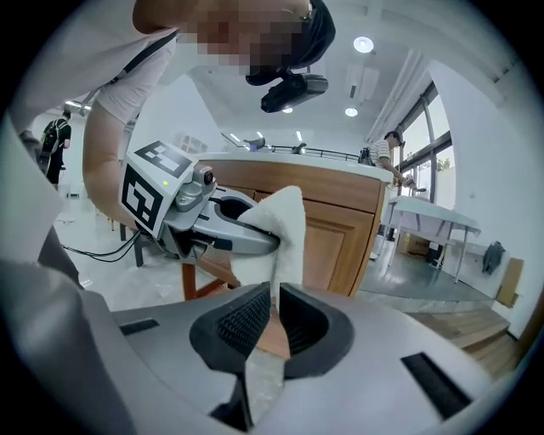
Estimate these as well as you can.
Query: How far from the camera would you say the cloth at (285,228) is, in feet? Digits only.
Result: 0.4
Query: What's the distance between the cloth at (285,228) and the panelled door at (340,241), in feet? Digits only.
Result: 0.6
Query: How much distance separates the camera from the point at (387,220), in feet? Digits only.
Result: 5.0
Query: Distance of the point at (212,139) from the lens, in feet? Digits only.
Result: 13.1
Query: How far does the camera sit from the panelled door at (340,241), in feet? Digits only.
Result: 0.9
